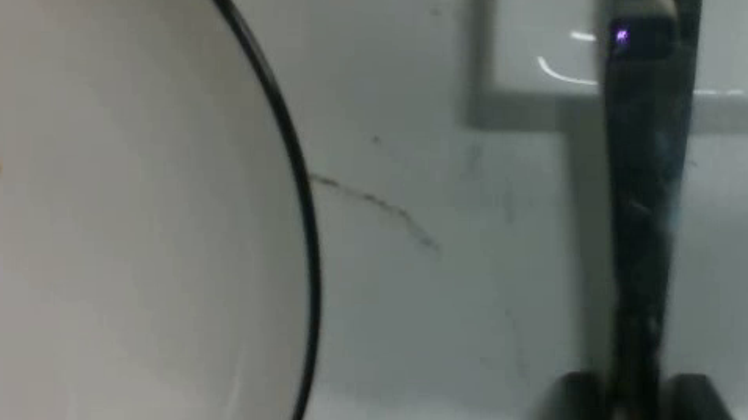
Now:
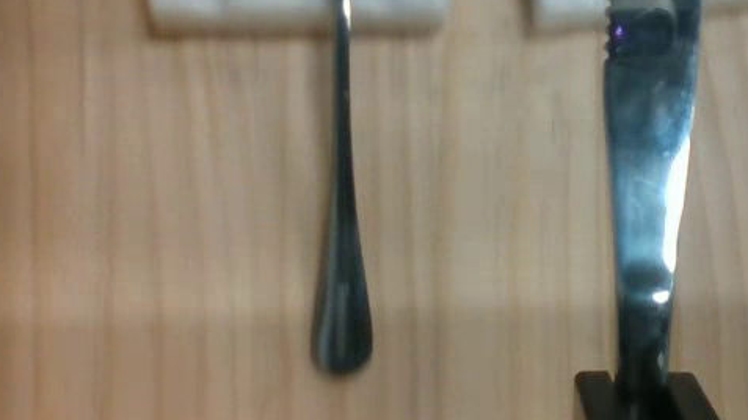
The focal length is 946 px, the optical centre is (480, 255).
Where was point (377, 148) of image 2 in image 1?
out of view
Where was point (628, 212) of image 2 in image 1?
moved
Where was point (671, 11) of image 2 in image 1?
moved
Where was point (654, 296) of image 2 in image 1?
moved
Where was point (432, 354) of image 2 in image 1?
out of view
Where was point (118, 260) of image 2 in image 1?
out of view
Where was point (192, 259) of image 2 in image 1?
out of view
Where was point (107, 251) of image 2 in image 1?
out of view
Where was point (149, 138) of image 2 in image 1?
out of view
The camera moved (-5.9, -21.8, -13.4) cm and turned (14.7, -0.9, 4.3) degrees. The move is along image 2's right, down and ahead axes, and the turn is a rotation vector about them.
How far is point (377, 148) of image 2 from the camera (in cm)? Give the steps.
Same point in image 1: out of view, so can't triangulate
Depth ~ 35.4 cm
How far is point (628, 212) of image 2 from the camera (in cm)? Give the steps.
Same point in image 1: it moved, so can't triangulate
Depth ~ 16.7 cm
